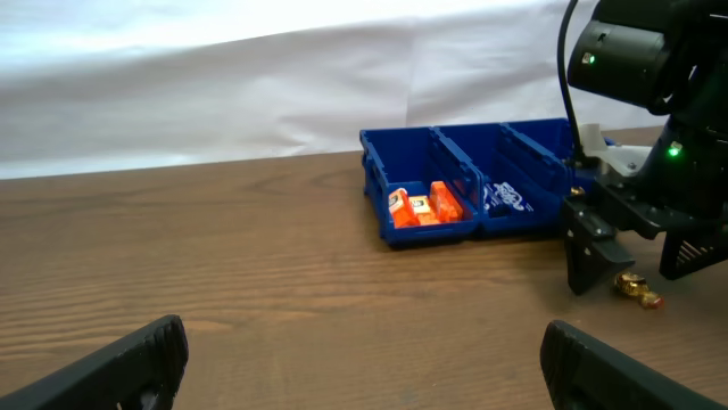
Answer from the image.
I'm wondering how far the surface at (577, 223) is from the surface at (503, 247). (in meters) roughly 0.120 m
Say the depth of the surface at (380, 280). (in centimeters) Approximately 36.0 cm.
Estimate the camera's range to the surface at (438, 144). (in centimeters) The camera is 45.5 cm from the surface at (438, 144).
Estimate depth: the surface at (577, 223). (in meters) Close to 0.285 m.
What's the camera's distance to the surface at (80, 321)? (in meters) Approximately 0.318 m.
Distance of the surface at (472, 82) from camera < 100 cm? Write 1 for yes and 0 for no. 1
